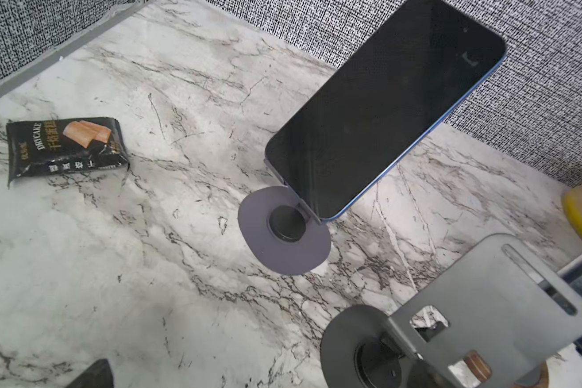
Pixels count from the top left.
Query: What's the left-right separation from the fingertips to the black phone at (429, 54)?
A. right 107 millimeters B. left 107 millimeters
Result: A
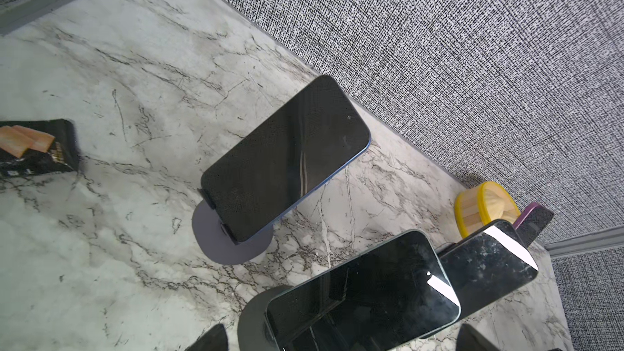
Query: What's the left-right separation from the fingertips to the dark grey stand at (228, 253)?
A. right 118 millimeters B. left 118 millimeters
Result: B
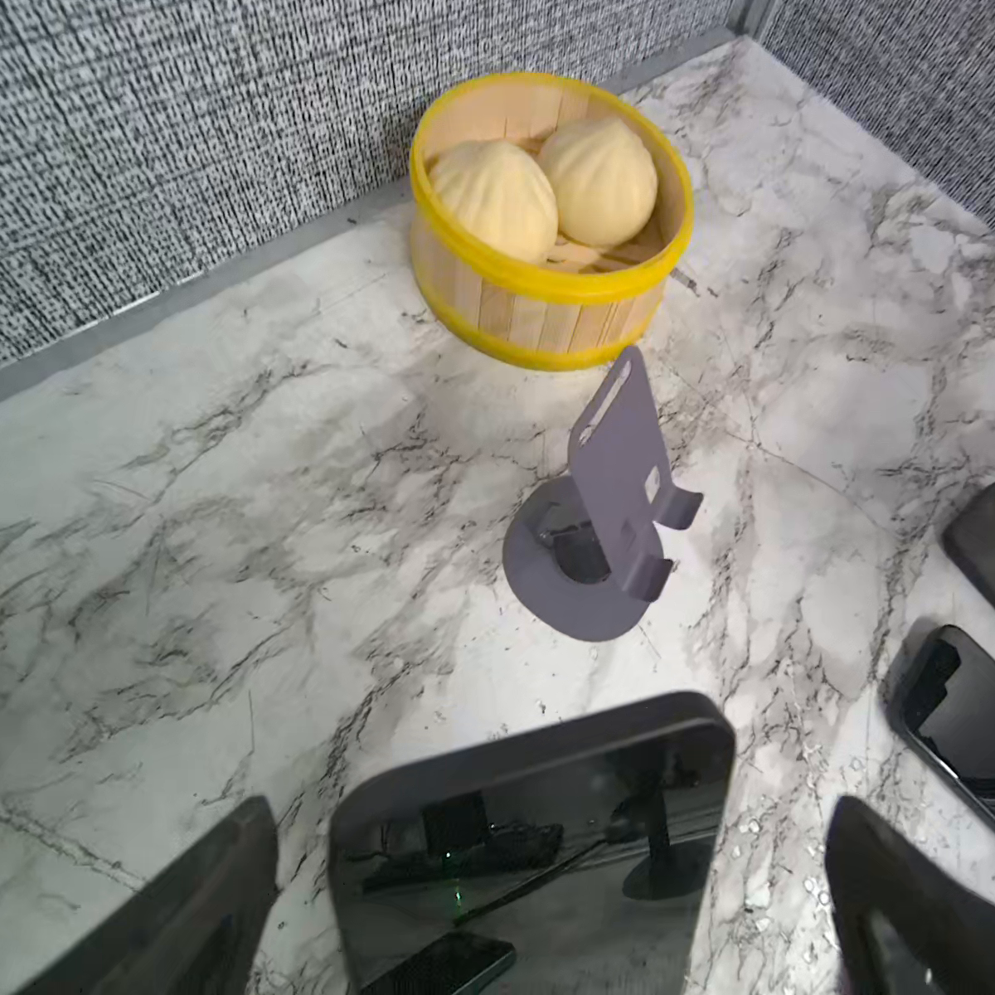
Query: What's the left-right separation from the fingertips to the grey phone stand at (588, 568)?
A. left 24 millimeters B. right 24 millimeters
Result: B
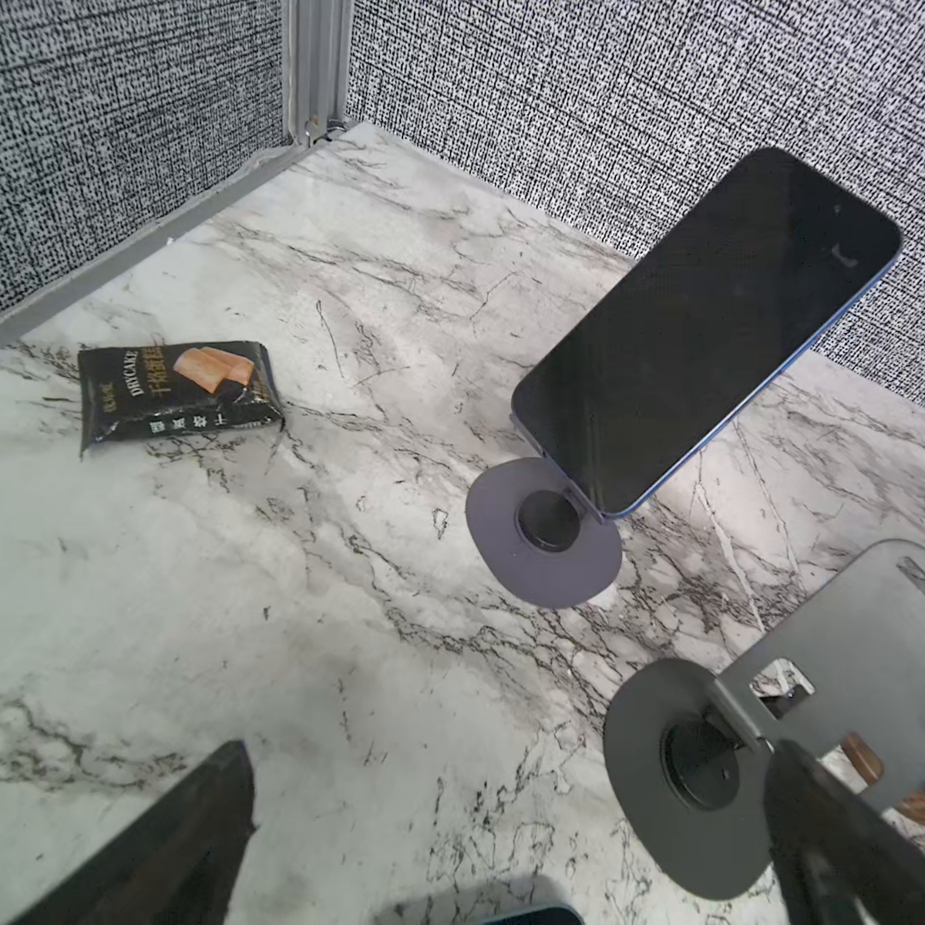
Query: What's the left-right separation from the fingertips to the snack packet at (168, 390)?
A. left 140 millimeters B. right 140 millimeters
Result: A
